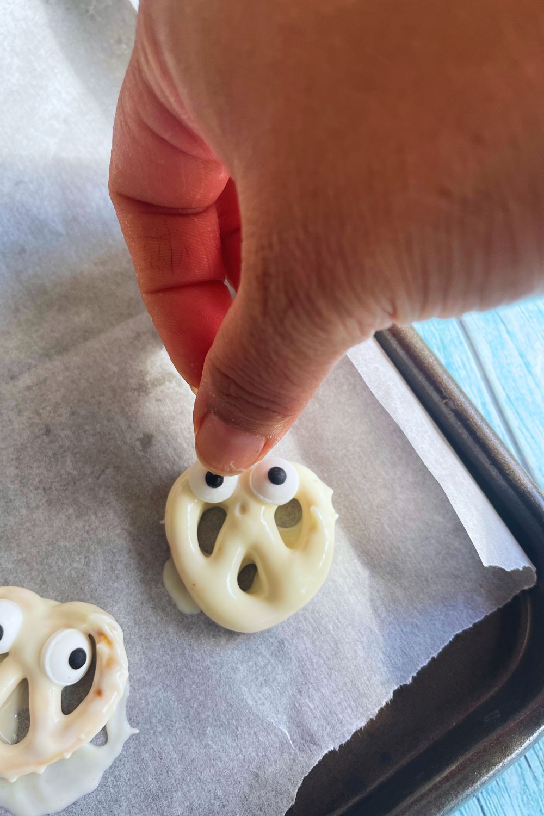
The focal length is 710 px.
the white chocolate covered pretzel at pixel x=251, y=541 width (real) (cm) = 5
